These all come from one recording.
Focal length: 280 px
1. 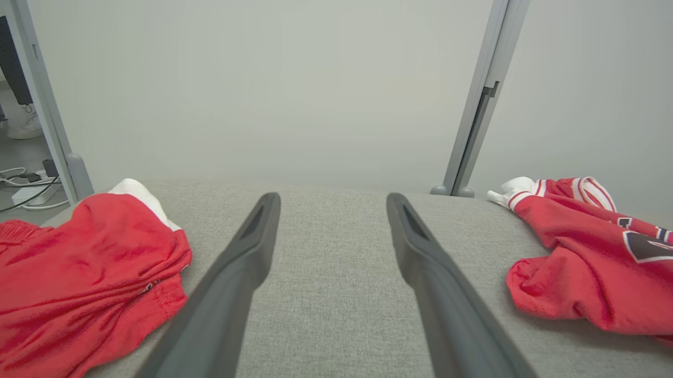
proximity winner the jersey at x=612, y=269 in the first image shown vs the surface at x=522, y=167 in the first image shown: jersey at x=612, y=269 in the first image shown
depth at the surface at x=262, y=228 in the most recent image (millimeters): 86
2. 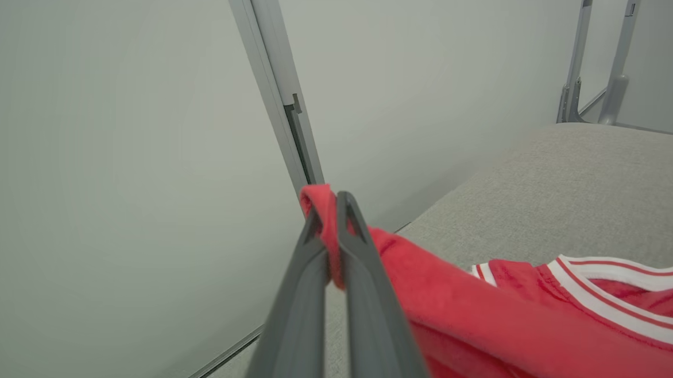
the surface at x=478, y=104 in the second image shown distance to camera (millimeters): 715
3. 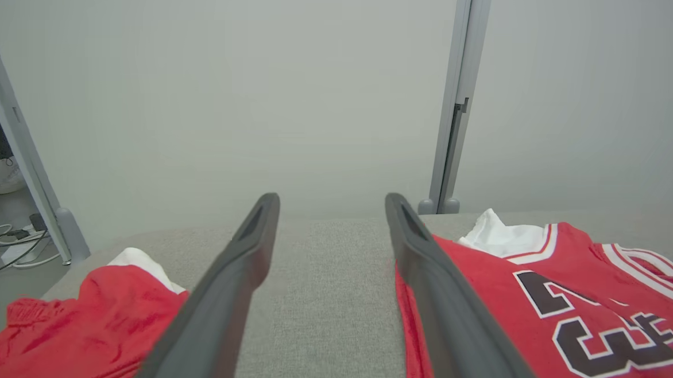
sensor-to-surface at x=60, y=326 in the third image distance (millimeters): 222
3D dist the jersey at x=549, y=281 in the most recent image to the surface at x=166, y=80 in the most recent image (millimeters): 724
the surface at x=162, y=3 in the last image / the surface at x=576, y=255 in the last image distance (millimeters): 790
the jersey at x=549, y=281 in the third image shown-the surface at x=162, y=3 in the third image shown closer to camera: jersey at x=549, y=281 in the third image shown
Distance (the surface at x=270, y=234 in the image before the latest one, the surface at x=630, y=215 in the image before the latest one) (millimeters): 495
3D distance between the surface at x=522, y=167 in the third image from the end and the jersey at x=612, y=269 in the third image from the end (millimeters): 532
